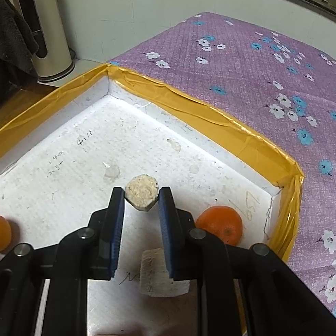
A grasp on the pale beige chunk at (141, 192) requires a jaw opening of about 2.0 cm.
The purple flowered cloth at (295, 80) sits 26.2 cm from the camera.
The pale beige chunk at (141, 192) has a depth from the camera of 11.5 cm.
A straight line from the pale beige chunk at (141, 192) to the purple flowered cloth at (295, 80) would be 32.0 cm long.
